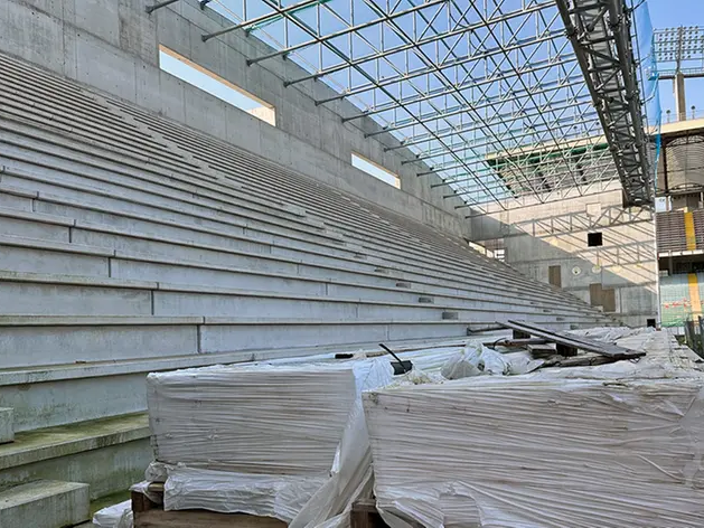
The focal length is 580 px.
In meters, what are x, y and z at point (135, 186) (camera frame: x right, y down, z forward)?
(-2.57, -0.92, 6.94)

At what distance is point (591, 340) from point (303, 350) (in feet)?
9.60

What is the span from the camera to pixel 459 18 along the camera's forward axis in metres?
15.1

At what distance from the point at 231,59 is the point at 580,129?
45.0 feet

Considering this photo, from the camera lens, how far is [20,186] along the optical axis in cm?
504

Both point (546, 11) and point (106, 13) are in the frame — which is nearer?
point (106, 13)

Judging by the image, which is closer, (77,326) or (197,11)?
(77,326)

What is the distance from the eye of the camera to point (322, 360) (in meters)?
2.54

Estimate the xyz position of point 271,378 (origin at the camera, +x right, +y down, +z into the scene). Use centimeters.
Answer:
(-25, 36, 181)

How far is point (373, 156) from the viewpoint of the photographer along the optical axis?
20.9 metres

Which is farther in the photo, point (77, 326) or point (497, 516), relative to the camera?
point (77, 326)

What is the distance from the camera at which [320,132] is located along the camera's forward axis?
17802 millimetres

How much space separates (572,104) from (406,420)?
63.7ft

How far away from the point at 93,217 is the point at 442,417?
4894 mm

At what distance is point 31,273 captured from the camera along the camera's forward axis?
3.61 metres

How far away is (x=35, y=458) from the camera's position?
2.56 meters

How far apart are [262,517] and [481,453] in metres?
0.75

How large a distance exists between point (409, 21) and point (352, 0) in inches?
79.3

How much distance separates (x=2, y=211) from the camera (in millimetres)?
4184

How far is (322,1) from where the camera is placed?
41.3ft

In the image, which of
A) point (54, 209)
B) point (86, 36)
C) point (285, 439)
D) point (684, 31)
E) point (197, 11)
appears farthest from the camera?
point (684, 31)

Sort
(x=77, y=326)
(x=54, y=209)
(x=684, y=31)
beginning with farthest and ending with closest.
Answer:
(x=684, y=31) → (x=54, y=209) → (x=77, y=326)

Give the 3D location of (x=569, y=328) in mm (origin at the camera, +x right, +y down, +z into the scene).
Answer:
(5591, 1660, 14997)
